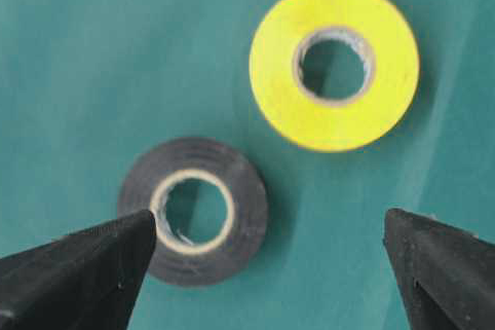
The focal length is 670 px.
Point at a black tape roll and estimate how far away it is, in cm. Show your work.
Location: (182, 263)
Edges: (161, 144), (231, 274)
Apparent span = √((231 − 161)² + (274 − 144)²) = 148 px
True span ≈ 6.3 cm
Depth = focal length × true span / apparent span = 670 × 6.3 / 148 = 28.5 cm
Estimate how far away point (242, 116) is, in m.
0.30
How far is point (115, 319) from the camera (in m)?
0.13
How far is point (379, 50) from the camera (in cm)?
27.7
